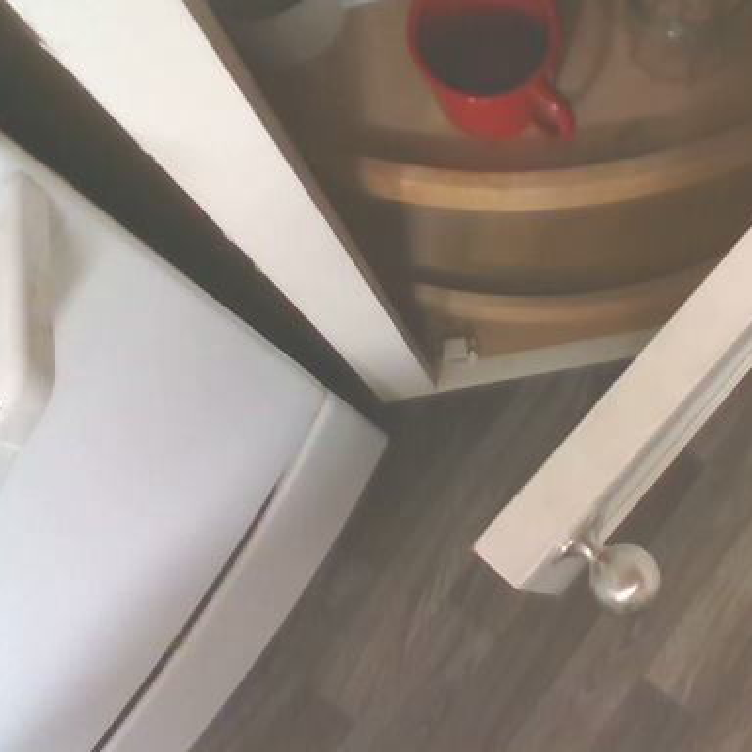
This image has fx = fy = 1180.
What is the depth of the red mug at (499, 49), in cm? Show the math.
Actual span ≈ 9.1 cm
Edge pixels: (416, 62), (561, 40)
Apparent span = √((561 - 416)² + (62 - 40)²) = 147 px
Depth = focal length · actual span / apparent span = 1180 · 9.1 / 147 = 73.0 cm
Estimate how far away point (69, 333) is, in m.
0.515
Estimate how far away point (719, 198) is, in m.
1.016
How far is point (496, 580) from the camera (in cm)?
114.5
